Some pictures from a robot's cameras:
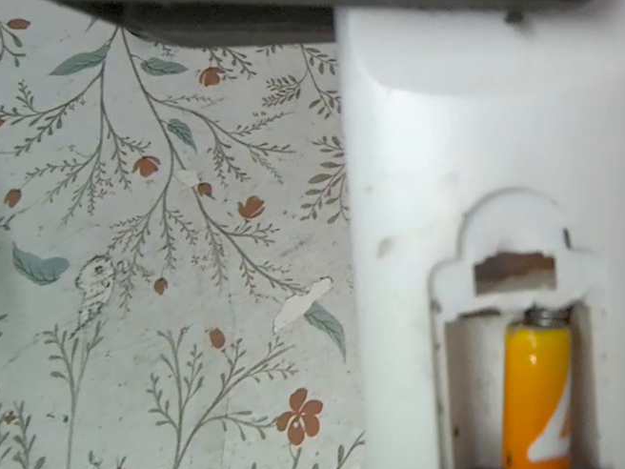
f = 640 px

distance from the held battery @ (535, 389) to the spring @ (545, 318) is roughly 0.9 cm
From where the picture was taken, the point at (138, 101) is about 38.1 cm away.
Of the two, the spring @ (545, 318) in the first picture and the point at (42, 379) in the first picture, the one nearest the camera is the spring @ (545, 318) in the first picture.
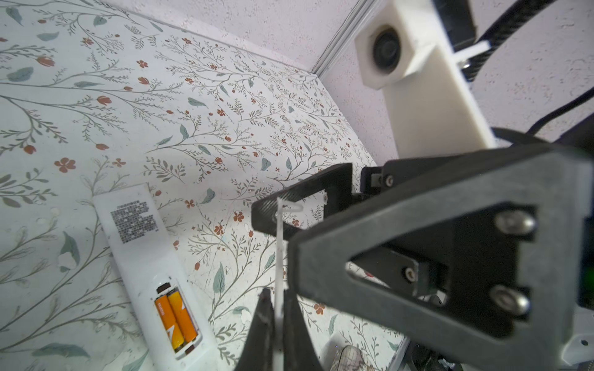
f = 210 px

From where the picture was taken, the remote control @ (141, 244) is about 21.1 cm away.
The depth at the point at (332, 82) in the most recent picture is 81.6 cm.
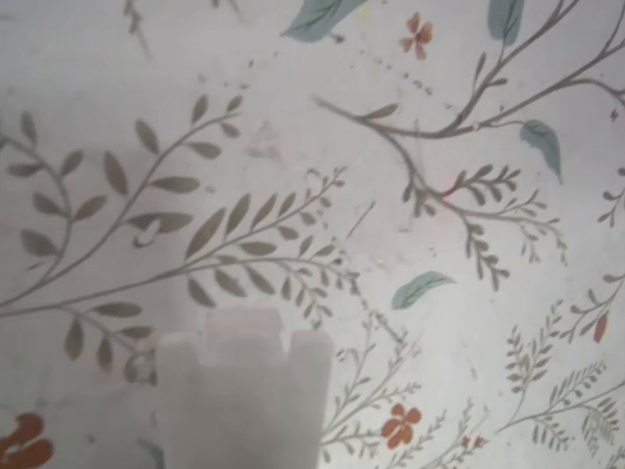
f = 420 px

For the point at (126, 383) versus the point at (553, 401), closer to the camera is the point at (126, 383).
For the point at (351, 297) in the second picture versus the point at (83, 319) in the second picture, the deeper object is the point at (83, 319) in the second picture.
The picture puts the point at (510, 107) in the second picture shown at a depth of 49.5 cm.
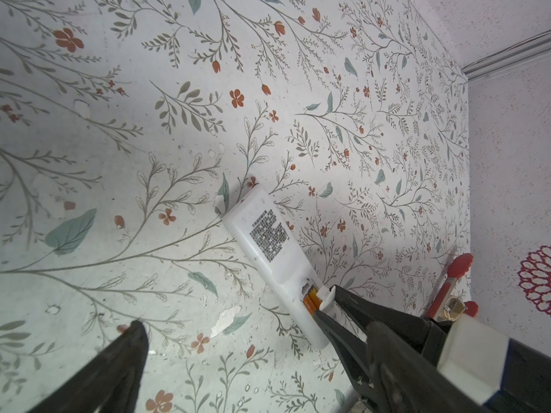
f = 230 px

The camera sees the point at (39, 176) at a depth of 13.3 cm.
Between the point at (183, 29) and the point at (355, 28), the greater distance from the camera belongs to the point at (355, 28).
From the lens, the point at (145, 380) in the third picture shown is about 8.6 cm away.
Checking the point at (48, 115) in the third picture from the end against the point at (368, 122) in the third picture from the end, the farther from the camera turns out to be the point at (368, 122) in the third picture from the end.
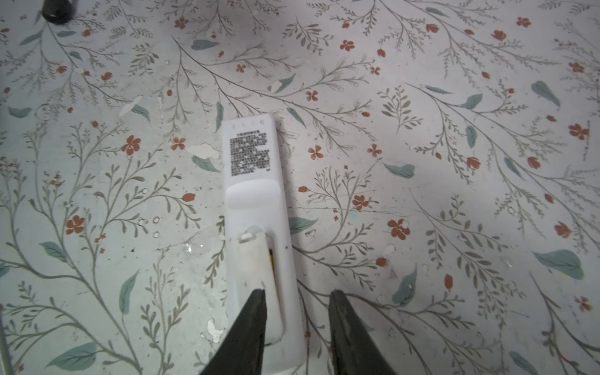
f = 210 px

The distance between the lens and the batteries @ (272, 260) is 14.7 cm.
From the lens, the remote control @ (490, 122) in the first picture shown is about 8.5 cm away.
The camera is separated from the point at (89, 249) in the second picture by 20.1 cm.
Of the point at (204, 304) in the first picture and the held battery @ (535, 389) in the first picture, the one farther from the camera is the point at (204, 304) in the first picture.
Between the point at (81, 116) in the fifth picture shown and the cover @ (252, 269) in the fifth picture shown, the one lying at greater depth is the point at (81, 116) in the fifth picture shown.
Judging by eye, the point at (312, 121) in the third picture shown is 10.5 cm from the camera.
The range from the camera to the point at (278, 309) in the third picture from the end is 10.3 cm.
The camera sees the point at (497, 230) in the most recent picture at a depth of 16.9 cm.
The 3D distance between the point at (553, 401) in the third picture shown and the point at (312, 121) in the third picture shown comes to 14.0 cm.
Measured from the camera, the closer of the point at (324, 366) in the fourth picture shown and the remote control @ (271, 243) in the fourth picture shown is the remote control @ (271, 243) in the fourth picture shown.
